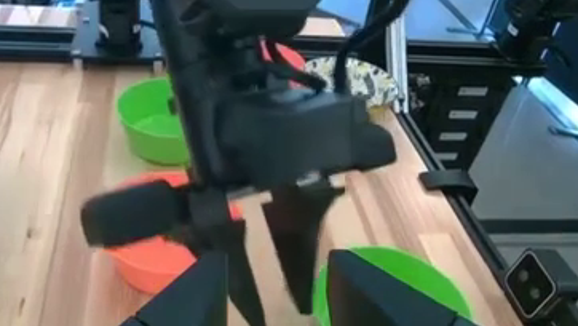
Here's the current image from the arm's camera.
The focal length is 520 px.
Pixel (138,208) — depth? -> 9.6in
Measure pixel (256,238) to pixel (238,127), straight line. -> 9.4in
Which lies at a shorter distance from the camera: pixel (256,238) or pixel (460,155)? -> Pixel (256,238)
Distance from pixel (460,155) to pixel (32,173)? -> 27.2in
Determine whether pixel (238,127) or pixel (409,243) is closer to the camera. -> Pixel (238,127)
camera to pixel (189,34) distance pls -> 10.4in
